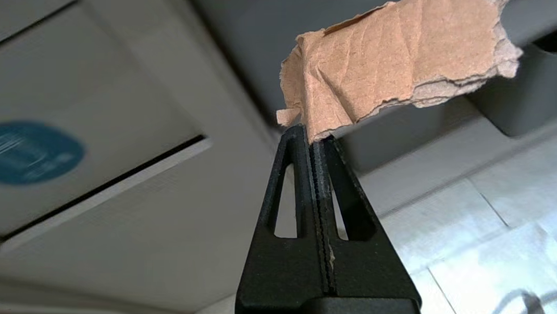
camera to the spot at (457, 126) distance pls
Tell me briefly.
Roughly 88.6 centimetres from the viewpoint.
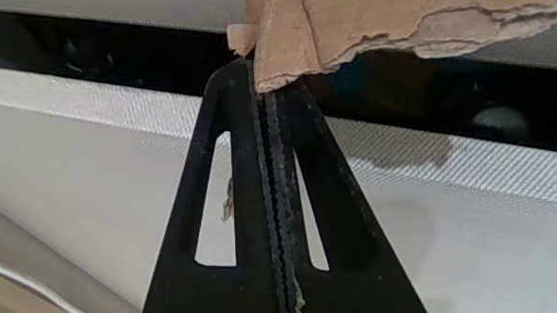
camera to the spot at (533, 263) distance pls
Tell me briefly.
Roughly 22.7 centimetres from the viewpoint.
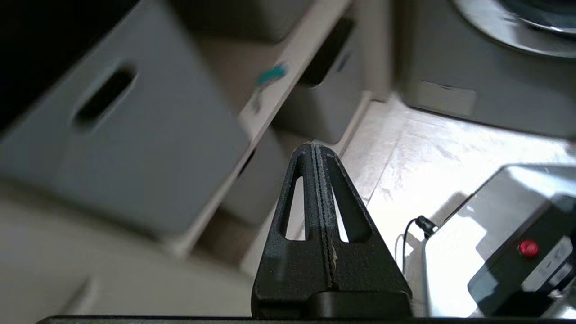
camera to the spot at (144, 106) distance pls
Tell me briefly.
Roughly 33.9 centimetres from the viewpoint.
